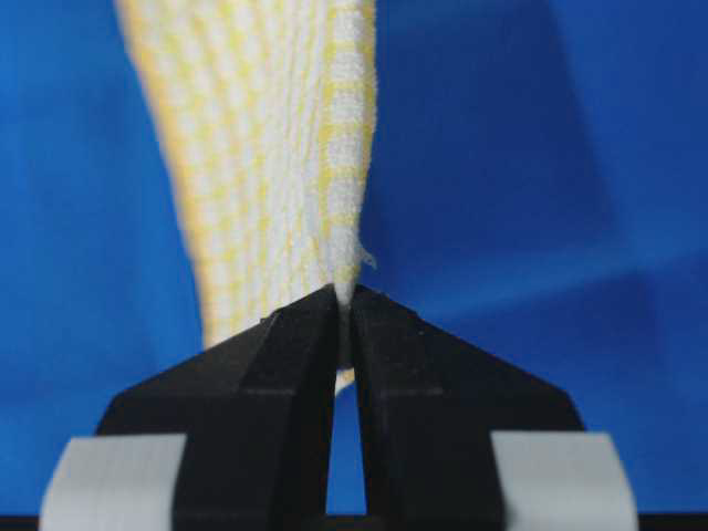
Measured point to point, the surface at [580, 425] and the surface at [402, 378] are 0.9 inches apart.
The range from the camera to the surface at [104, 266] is 11.7 inches.
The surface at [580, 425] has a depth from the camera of 3.2 inches.
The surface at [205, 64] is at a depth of 11.7 inches.
